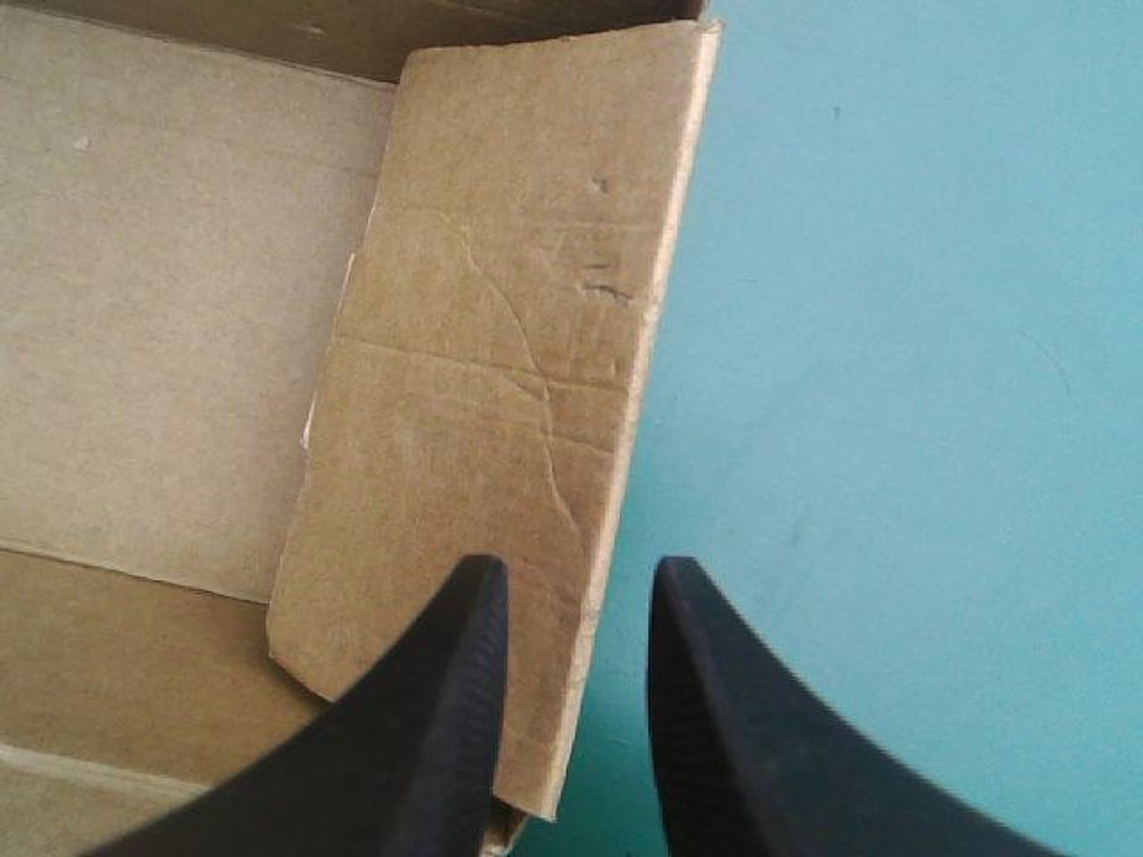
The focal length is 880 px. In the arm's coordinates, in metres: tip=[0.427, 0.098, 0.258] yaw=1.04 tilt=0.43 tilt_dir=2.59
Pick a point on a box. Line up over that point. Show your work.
Box: at (216, 254)
Going straight down, the gripper lands at: (564, 518)
Gap right in the picture ≈ -0.117 m
Gap up in the picture ≈ 0.084 m
Picture right, in the arm's axes = (cos(yaw), sin(yaw)) = (cos(1.04), sin(1.04)) = (0.506, 0.862)
Picture up, in the arm's axes = (-sin(yaw), cos(yaw)) = (-0.862, 0.506)
Move = gap right × picture right + gap up × picture up = -0.117 × (0.506, 0.862) + 0.084 × (-0.862, 0.506) = (-0.132, -0.058) m
Goal = tip + move = (0.427, 0.098) + (-0.132, -0.058) = (0.295, 0.040) m
Length of the move = √((-0.132)² + (-0.058)²) = 0.144 m
Already lined up (within 0.02 m)? 0.144 ≥ 0.02, so no
